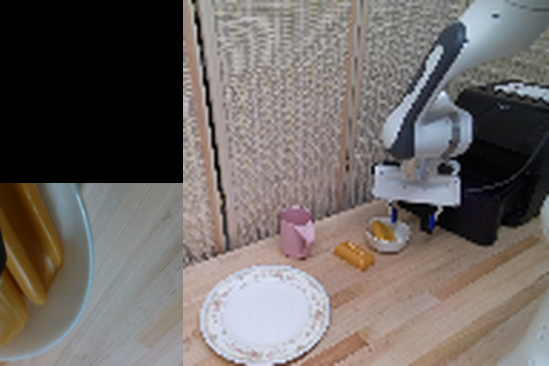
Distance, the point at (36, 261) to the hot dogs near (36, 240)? 1.0 cm.
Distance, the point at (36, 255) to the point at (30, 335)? 4.1 cm.
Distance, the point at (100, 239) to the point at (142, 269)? 4.8 cm.
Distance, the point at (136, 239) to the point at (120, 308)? 6.4 cm.
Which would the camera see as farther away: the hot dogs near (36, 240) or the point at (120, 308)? The point at (120, 308).
